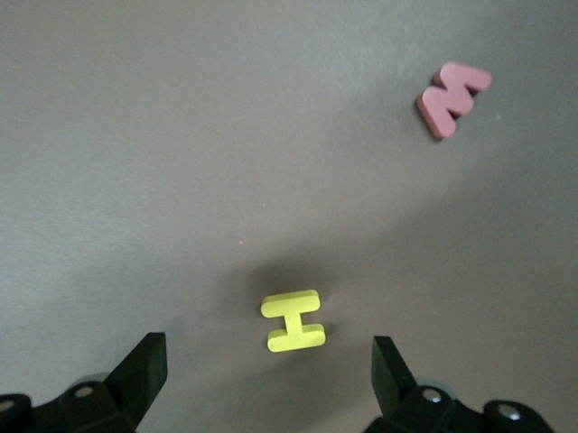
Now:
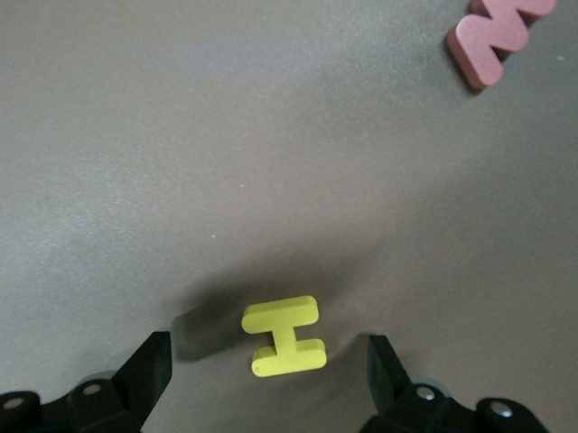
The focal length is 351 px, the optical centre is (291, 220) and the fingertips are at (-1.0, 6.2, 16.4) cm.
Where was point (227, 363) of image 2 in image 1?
[248, 340]
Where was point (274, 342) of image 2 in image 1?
[285, 324]
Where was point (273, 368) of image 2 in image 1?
[284, 345]
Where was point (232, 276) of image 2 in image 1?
[254, 273]
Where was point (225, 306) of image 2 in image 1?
[247, 295]
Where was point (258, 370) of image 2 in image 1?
[273, 346]
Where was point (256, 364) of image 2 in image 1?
[271, 342]
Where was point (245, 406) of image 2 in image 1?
[261, 375]
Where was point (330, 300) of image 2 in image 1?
[328, 293]
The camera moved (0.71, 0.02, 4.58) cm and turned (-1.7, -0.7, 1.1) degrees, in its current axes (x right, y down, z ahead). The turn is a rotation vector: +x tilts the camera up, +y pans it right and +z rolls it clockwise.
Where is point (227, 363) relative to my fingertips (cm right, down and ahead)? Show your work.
Same point in image 1: (248, 340)
Lens distortion: small
Without the rotation = (248, 340) rotated by (1.7, 0.7, -1.1) degrees = (255, 329)
Parallax in y = 329 - 363 = -34 px
Pixels from centre = 329 - 220 = 109 px
Depth = (focal length * move down - pixels from centre * move ahead) / parallax = (351 * 0.02 - 109 * 4.58) / (-34) = (7.02 - 499.22) / (-34) = -492.2 / (-34) = 14.5 cm
Right of the camera = (x - centre x) * depth / focal length = (227 - 291) * 14.5 / 351 = -2.6 cm
Down from the camera = (y - centre y) * depth / focal length = (363 - 220) * 14.5 / 351 = 5.9 cm
Offset = (right, down, depth) - fingertips = (-2.6, 5.9, 14.5) - (-1.0, 6.2, 16.4) = (-1.6, -0.3, -1.9) cm
Would closing now pinch that exact spot? yes
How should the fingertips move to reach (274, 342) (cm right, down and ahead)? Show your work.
Same point in image 1: (285, 324)
Lens distortion: small
Without the rotation = (285, 324) rotated by (1.7, 0.7, -1.1) degrees = (291, 313)
Parallax in y = 313 - 342 = -29 px
Pixels from centre = 313 - 220 = 93 px
Depth = (focal length * move down - pixels from centre * move ahead) / parallax = (351 * 0.02 - 93 * 4.58) / (-29) = (7.02 - 425.94) / (-29) = -418.92 / (-29) = 14.4 cm
Right of the camera = (x - centre x) * depth / focal length = (274 - 291) * 14.4 / 351 = -0.7 cm
Down from the camera = (y - centre y) * depth / focal length = (342 - 220) * 14.4 / 351 = 5.0 cm
Offset = (right, down, depth) - fingertips = (-0.7, 5.0, 14.4) - (-1.0, 6.2, 16.4) = (0.3, -1.2, -2.0) cm
Would closing now pinch that exact spot? maybe
